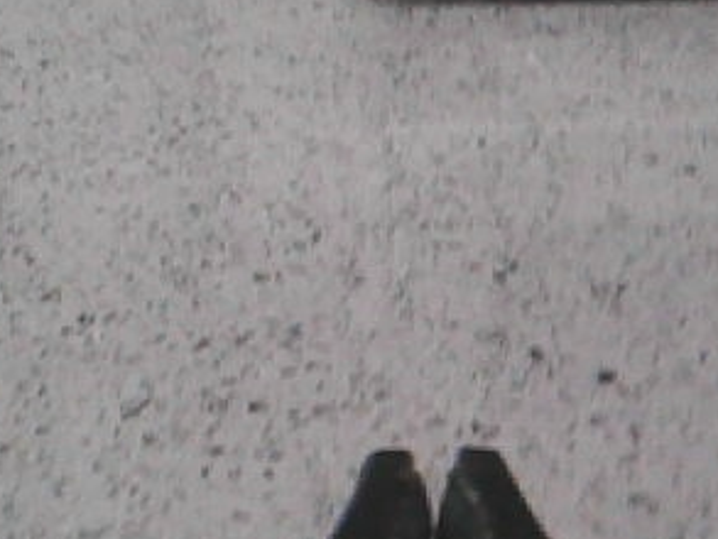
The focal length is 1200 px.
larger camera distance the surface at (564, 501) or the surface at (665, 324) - the surface at (665, 324)
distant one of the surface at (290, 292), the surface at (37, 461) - the surface at (290, 292)
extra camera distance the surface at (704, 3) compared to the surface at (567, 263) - 8.9 cm
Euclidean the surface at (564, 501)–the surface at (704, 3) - 18.1 cm
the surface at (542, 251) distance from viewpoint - 23.0 cm
